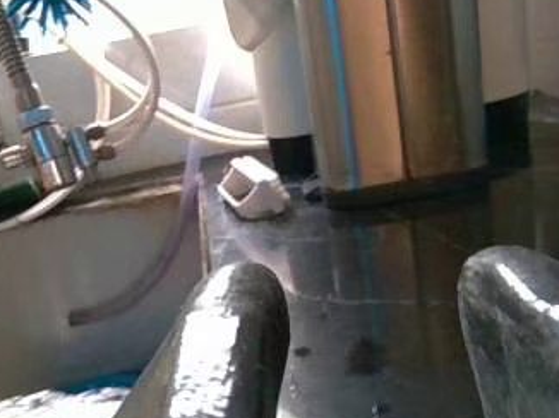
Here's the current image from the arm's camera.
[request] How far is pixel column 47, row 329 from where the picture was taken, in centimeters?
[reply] Maybe 60.7 centimeters.
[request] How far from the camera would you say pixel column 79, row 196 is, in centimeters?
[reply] About 60.0 centimeters from the camera.
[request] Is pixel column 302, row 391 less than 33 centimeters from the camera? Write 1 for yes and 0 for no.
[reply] 1
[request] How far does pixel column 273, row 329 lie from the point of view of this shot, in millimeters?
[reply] Its depth is about 79 millimeters.
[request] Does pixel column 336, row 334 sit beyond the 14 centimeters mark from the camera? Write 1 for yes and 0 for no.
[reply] 1
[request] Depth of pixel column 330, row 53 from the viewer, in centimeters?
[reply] Close to 40.8 centimeters.
